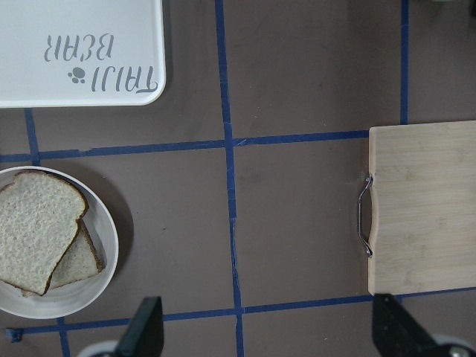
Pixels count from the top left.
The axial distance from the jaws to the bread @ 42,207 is 10 inches.
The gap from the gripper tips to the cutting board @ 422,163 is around 15 inches.
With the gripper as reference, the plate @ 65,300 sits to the left.
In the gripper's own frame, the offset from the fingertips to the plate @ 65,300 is 10 inches left, 5 inches down and 11 inches forward.
